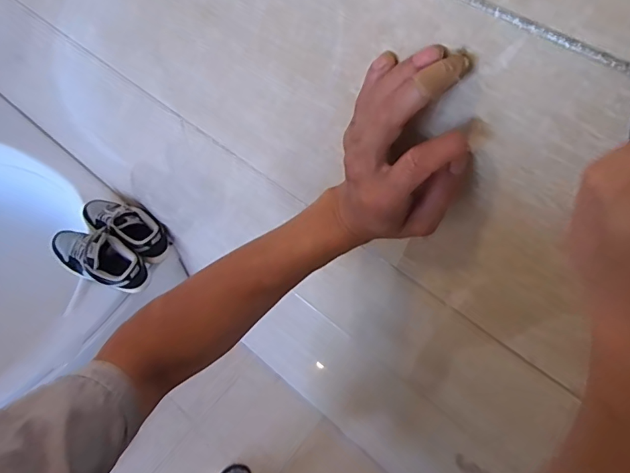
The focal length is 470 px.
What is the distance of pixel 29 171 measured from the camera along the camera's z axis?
1583mm

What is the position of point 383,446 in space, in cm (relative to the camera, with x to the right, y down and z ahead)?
(21.0, 65.1, 147.9)

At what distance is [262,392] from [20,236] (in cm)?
111.8

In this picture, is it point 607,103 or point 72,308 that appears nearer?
point 607,103

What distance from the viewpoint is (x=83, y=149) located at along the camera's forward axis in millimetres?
1738

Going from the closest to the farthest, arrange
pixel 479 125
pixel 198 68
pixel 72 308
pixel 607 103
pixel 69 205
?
1. pixel 607 103
2. pixel 479 125
3. pixel 198 68
4. pixel 72 308
5. pixel 69 205

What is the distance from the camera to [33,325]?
6.303ft

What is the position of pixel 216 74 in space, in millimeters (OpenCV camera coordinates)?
(-100, -165, 475)

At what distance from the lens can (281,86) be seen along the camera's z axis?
1.343 feet

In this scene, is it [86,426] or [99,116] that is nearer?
[86,426]

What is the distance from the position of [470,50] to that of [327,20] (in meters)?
0.104

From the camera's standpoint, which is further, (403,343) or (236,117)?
(403,343)

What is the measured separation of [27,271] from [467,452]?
172.3cm

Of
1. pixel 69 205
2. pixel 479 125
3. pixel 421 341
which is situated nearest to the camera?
pixel 479 125

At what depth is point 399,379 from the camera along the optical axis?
1.545 meters

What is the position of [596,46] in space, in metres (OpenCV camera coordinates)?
(0.130, -0.088, 0.228)

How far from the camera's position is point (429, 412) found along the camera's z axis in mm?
1496

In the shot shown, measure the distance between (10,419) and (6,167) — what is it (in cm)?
154.6

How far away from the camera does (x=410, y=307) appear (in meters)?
1.576

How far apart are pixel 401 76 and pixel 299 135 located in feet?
0.534

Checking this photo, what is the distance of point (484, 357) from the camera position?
1.493 m

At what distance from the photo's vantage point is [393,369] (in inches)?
61.24

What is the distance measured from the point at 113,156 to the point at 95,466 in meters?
1.544
